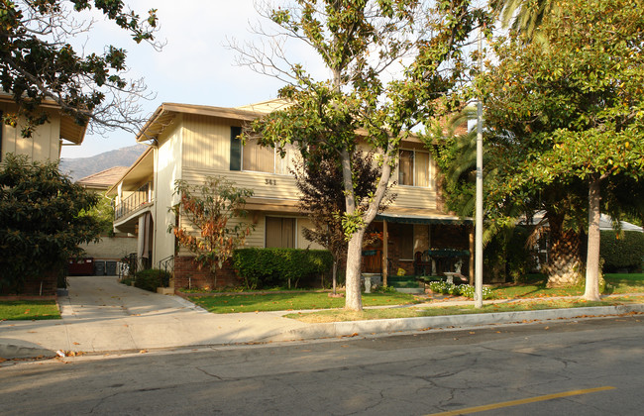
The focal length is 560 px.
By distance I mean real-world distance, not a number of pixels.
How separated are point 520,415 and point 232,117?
15029 millimetres

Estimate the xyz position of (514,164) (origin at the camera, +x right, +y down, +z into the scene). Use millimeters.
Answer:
(5779, -1293, 16781)

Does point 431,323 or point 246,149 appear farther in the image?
point 246,149

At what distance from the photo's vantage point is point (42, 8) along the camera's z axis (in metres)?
11.2

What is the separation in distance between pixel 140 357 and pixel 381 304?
26.2 ft

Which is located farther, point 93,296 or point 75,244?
point 93,296

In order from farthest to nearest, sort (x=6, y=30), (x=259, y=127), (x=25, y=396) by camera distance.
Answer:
(x=259, y=127), (x=6, y=30), (x=25, y=396)

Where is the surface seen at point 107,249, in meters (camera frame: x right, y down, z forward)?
(-13.76, 2.64, 35.91)

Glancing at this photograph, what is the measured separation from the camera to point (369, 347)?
9648 mm

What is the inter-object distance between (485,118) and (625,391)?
12.2 metres

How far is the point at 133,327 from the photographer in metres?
10.9

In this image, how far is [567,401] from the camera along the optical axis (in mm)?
5879

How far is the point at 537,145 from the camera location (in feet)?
55.0

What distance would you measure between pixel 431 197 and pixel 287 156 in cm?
641

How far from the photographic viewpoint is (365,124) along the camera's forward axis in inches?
494

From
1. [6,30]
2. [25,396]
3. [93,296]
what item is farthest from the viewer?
[93,296]

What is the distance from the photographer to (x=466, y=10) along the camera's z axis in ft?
40.7

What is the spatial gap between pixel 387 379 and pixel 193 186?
1286 centimetres

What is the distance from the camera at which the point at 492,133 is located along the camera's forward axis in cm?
1808

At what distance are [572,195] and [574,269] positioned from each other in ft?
11.6

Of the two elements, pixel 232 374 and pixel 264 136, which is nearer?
pixel 232 374

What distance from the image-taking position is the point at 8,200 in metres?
13.5

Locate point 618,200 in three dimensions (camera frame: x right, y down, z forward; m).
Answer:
(10.16, -0.25, 19.16)
